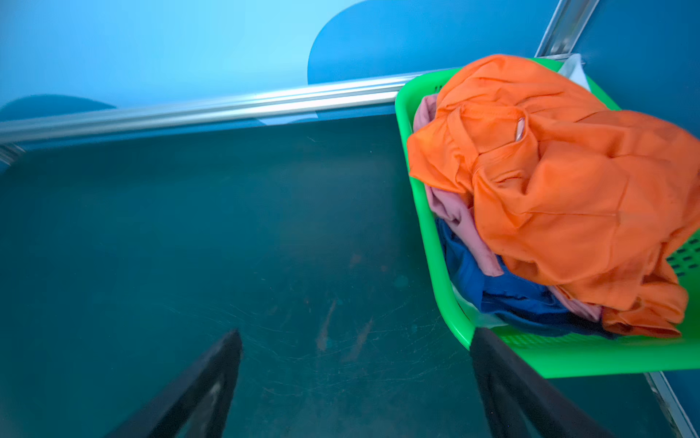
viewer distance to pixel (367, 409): 26.5cm.
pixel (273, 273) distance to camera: 35.8cm.
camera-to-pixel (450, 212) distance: 25.0cm.
